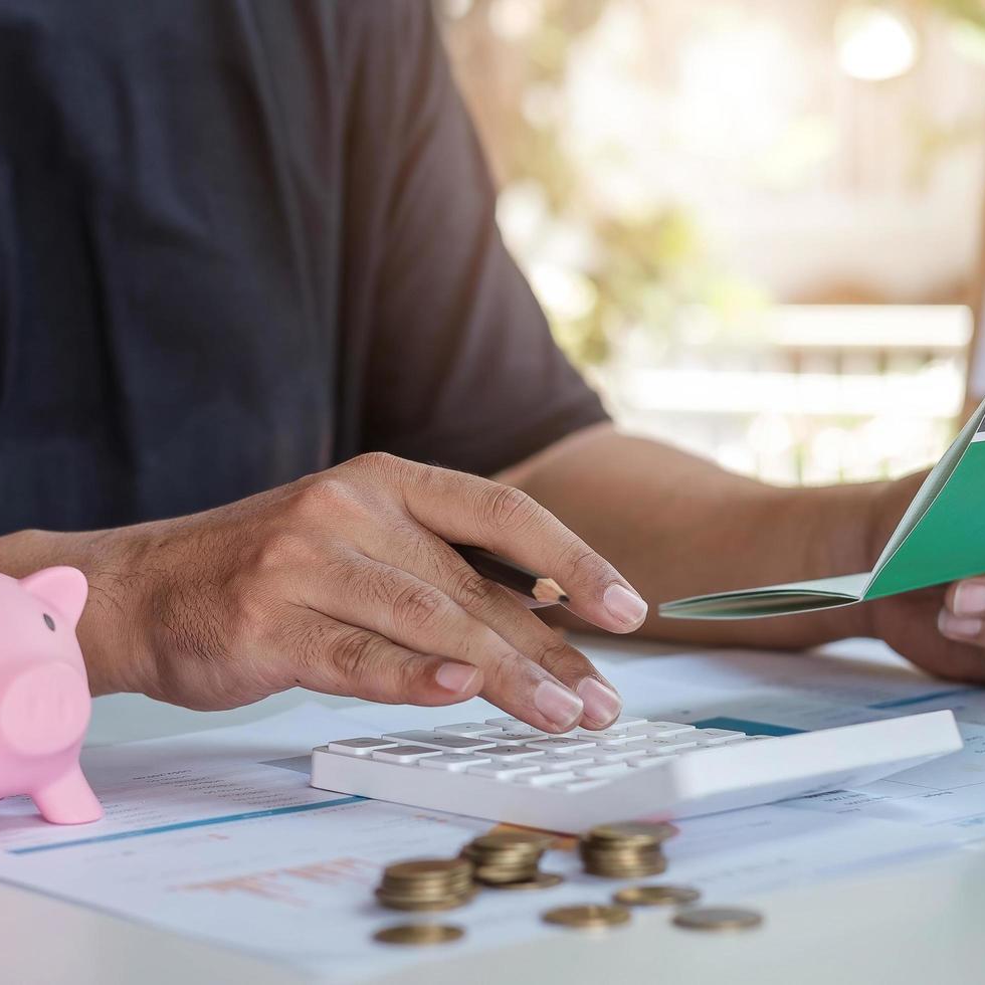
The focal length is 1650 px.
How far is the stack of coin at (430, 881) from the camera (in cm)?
46.7
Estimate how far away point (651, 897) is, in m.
0.474
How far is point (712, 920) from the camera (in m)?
0.456
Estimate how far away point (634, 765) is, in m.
0.579
